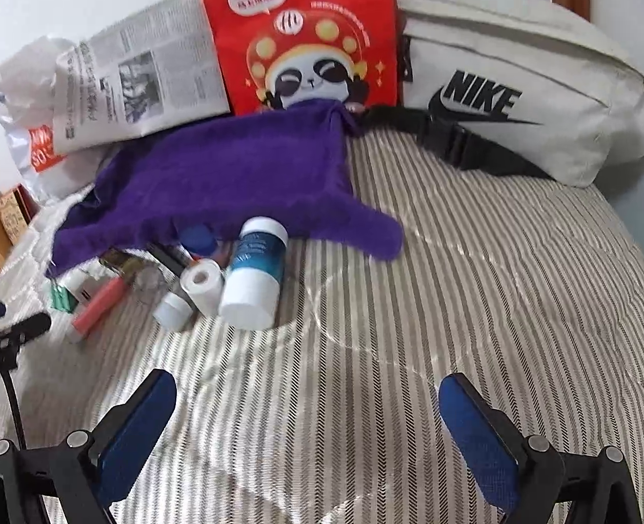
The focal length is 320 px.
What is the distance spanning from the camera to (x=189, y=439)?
0.152 meters

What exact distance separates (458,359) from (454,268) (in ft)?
0.237

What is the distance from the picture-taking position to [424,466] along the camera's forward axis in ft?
0.430

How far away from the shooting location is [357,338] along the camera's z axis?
0.620 ft

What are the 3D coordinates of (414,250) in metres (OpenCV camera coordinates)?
(0.070, -0.009, 0.232)

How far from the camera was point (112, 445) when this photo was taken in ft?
0.186

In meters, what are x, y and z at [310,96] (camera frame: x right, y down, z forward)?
(-0.012, -0.214, 0.368)

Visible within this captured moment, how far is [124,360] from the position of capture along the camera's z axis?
0.193 metres

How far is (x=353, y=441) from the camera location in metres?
0.146

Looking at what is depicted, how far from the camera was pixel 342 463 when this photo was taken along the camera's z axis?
138mm

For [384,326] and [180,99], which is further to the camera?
[180,99]

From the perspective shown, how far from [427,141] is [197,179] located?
0.885ft

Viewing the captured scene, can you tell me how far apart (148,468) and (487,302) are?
24.6cm

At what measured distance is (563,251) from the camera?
21.5cm

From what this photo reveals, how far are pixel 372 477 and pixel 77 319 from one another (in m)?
0.253

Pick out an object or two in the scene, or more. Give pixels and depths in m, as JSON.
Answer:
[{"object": "purple towel", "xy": [223, 175], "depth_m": 0.338}, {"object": "white-and-teal bottle", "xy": [255, 273], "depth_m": 0.193}]

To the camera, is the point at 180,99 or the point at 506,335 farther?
the point at 180,99

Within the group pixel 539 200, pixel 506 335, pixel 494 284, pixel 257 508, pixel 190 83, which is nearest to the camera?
pixel 257 508
